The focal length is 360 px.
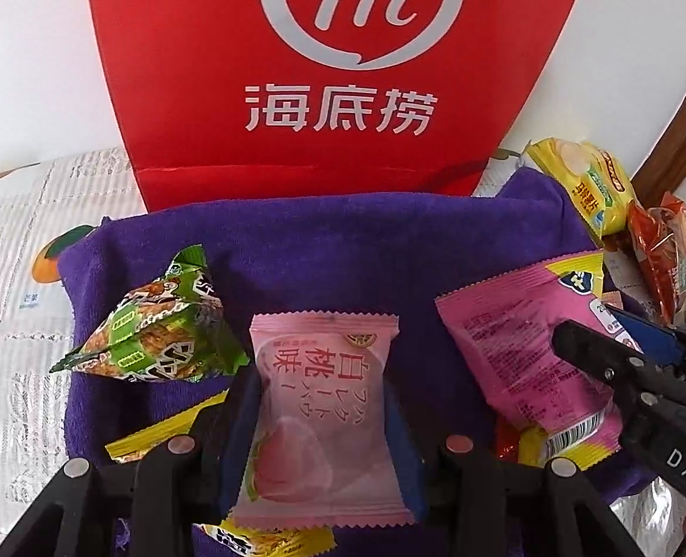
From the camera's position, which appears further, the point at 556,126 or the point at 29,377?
the point at 556,126

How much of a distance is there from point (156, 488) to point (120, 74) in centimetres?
15.8

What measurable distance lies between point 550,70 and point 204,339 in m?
0.387

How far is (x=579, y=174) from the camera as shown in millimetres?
266

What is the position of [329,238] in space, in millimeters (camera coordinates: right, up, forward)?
(-8, 23, 205)

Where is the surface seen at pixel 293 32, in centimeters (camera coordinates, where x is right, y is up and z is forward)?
(-1.8, 10.0, 12.1)

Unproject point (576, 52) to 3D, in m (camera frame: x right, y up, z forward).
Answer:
(0.247, 0.233, 0.259)

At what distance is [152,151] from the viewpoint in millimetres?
160

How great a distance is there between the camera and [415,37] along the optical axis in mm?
131

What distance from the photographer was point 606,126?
0.354 m

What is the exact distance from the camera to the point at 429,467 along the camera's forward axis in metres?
0.069

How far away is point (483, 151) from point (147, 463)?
0.742ft

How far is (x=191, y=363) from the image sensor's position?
0.131 metres

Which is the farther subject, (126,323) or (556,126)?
(556,126)

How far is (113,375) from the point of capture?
11.6 centimetres

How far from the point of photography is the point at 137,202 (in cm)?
22.2

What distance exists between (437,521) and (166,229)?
0.175 meters

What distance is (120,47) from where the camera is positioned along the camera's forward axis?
106 millimetres

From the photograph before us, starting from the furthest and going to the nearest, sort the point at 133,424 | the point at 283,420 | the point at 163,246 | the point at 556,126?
the point at 556,126 > the point at 163,246 > the point at 133,424 > the point at 283,420

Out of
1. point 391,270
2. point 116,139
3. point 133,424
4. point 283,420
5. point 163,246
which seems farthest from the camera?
point 116,139

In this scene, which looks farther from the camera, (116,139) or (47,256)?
(116,139)

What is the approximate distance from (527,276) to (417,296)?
0.216 ft

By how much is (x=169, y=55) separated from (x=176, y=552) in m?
0.164
